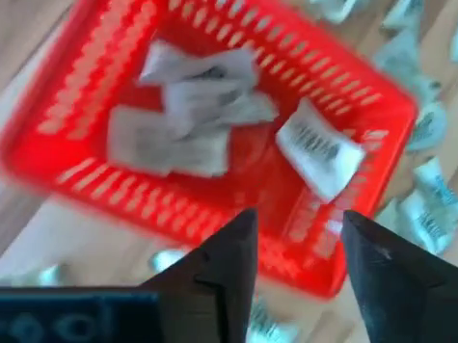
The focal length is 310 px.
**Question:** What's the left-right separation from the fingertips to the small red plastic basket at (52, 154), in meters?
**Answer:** 0.106 m to the left to line up with the small red plastic basket at (52, 154).

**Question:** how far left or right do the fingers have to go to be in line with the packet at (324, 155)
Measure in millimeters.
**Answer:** 19 mm to the right, roughly.

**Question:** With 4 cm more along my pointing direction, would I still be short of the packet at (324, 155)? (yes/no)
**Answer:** Yes.

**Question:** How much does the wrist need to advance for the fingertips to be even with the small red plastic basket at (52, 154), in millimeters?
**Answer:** 30 mm ahead.

